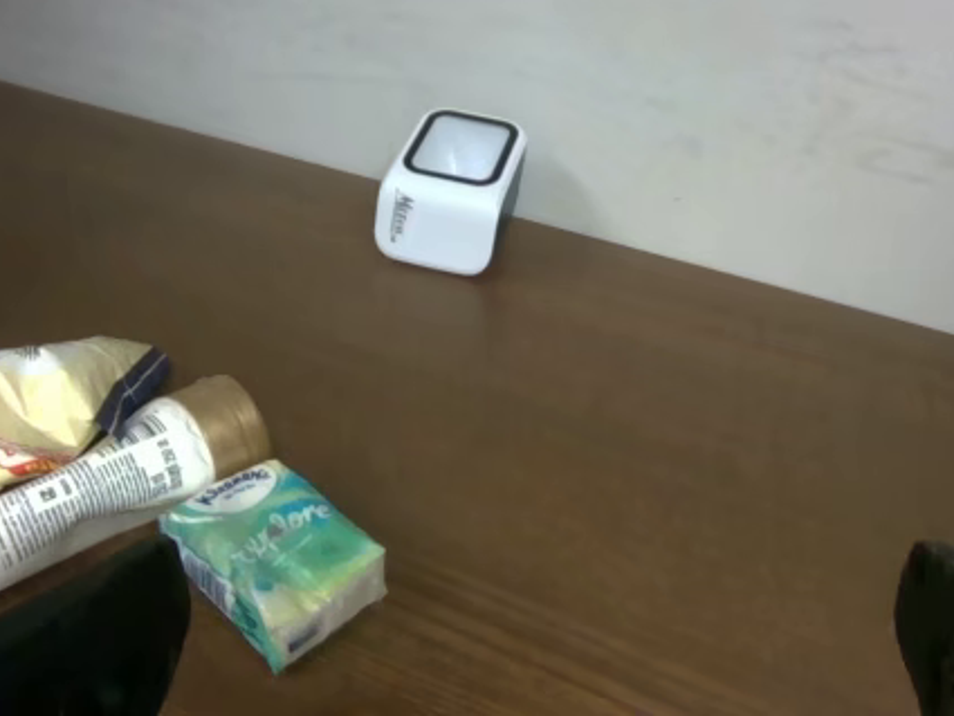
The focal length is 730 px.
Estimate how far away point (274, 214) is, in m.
0.591
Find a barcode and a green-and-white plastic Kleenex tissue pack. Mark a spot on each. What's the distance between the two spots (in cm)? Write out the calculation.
Barcode: pixel (214, 580), depth ~ 26.1 cm
Green-and-white plastic Kleenex tissue pack: pixel (283, 562), depth ~ 26.4 cm
Difference in the image plane ~ 2.5 cm
Depth difference = 26.4 - 26.1 = 0.3 cm
Distance = sqrt(difference in the image plane**2 + depth difference**2) = sqrt(2.5**2 + 0.3**2) = 2.5 cm
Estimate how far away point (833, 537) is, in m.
0.362
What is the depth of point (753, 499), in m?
0.378
